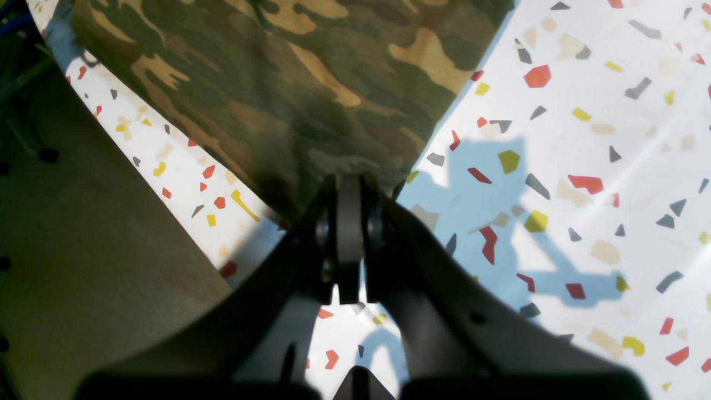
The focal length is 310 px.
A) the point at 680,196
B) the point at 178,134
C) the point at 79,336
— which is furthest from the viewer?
the point at 79,336

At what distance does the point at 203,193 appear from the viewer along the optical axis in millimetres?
217

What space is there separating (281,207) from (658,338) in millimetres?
219

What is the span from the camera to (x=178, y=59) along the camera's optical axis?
20.9 centimetres

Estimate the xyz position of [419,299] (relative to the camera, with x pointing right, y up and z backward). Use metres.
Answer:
(0.014, -0.022, -0.068)

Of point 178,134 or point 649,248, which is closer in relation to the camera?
point 649,248

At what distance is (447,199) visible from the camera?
0.18 m

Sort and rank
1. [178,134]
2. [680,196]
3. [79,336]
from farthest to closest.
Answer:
[79,336] > [178,134] > [680,196]

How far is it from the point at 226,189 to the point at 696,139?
278 mm

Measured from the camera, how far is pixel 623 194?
0.16m

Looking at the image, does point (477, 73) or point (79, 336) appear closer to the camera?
point (477, 73)

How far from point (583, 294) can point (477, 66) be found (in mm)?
142

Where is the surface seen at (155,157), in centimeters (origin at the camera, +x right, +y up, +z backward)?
(-14.9, 3.2, -22.7)

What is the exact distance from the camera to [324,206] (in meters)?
0.10

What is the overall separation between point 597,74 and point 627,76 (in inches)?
0.59

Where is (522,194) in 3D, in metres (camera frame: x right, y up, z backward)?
(0.095, 0.004, -0.174)

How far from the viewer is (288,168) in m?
0.19

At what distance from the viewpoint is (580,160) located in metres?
0.17

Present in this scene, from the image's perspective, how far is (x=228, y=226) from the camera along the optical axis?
0.21 meters

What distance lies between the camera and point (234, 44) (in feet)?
0.67

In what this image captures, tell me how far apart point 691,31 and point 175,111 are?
316 millimetres

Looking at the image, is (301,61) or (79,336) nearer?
(301,61)

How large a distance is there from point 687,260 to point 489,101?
132 mm
